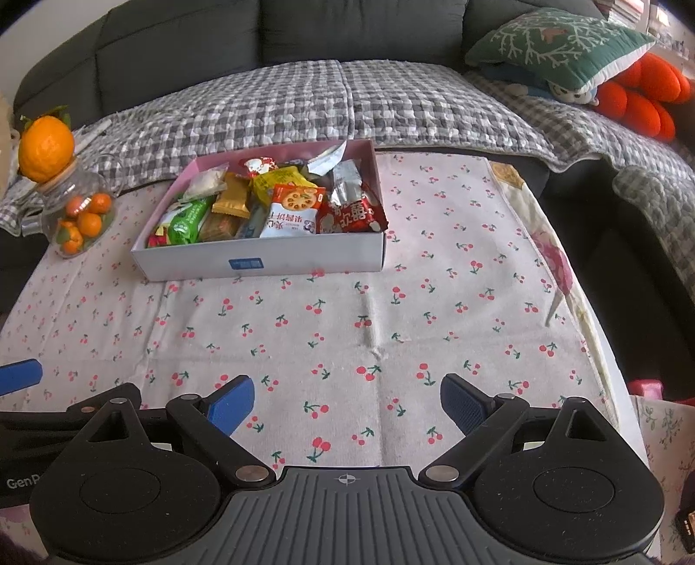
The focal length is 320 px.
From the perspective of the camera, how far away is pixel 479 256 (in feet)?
0.988

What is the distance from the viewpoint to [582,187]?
436 millimetres

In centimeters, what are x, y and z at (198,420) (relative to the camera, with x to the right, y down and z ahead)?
(-3.9, 3.2, 7.5)

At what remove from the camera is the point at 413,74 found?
58.7 cm

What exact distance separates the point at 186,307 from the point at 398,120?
1.224 feet

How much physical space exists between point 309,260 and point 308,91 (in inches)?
14.29

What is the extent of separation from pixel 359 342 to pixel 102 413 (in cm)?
19.7

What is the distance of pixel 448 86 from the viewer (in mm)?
505

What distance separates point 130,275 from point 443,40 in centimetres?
90.9

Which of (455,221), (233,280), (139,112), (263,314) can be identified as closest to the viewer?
(263,314)

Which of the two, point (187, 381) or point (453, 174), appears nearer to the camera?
point (187, 381)

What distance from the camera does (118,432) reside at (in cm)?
6.8

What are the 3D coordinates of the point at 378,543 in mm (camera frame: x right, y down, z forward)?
(5, 38, 40)

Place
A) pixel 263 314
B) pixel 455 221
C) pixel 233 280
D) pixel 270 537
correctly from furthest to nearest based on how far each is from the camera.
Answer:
pixel 455 221, pixel 233 280, pixel 263 314, pixel 270 537

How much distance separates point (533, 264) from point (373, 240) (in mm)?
171

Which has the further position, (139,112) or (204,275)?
(139,112)

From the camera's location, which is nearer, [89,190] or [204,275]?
[204,275]

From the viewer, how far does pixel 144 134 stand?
0.429 m

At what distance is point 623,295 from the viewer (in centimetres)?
40.4

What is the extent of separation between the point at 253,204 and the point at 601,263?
1.954 feet

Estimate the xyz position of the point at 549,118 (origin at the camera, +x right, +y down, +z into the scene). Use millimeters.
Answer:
(375, -338, 449)

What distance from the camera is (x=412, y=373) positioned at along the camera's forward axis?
9.04 inches

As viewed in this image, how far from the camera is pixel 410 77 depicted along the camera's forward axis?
1.856 ft
